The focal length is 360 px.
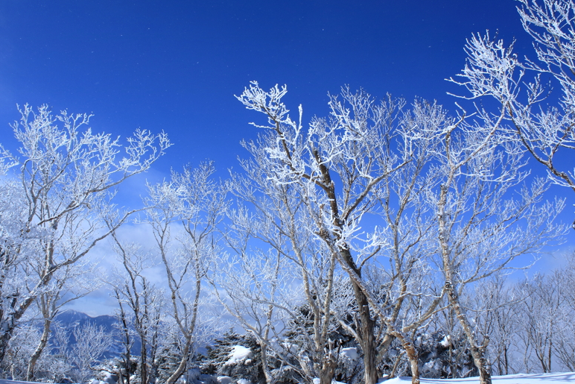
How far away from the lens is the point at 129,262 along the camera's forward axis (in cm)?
1310

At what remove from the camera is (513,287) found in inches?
763

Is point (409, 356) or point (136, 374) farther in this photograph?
point (136, 374)

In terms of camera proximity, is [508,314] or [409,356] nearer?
[409,356]

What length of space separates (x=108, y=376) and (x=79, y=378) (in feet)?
10.6

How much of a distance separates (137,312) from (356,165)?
414 inches

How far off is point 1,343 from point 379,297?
31.1 ft

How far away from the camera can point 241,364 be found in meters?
15.0

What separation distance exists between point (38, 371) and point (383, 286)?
20395mm

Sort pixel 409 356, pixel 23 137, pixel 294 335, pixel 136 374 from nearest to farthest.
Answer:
pixel 409 356, pixel 23 137, pixel 294 335, pixel 136 374

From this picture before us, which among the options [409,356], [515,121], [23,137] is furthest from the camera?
[23,137]

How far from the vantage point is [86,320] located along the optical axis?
22.9 meters

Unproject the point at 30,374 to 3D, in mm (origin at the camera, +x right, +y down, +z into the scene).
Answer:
(-7413, 5251, 9800)

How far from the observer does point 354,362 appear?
1369cm

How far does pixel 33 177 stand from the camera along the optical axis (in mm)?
8753

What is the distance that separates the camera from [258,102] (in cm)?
578

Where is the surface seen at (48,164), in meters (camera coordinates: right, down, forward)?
(-6.19, -0.71, 8.93)

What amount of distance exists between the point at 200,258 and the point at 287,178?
6095 millimetres

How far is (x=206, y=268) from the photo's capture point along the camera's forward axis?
11.1 m

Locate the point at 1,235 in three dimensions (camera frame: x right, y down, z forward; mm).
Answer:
(-5301, 801, 6311)

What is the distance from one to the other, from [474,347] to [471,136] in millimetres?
4212

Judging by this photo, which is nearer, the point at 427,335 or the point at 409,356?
the point at 409,356

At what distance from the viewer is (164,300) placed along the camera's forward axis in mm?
14120
